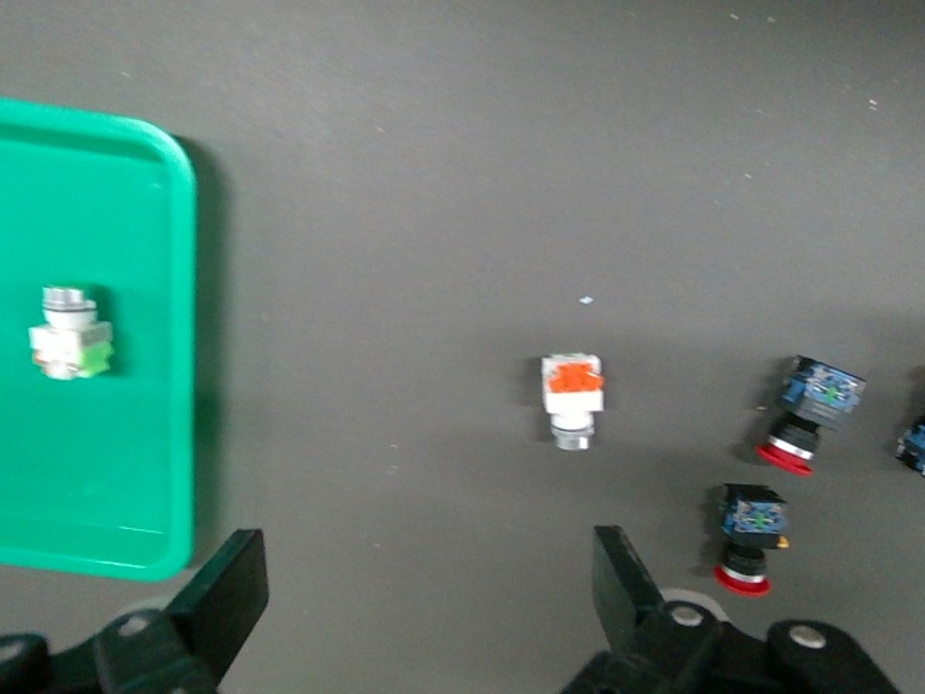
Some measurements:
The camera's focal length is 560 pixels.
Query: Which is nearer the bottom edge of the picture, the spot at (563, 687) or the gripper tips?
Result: The spot at (563, 687).
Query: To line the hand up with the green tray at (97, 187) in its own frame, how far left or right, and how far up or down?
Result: 0.240 m left and 0.155 m up.
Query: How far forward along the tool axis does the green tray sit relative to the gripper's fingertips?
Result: 0.225 m.
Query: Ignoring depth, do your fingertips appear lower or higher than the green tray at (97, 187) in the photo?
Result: Lower.
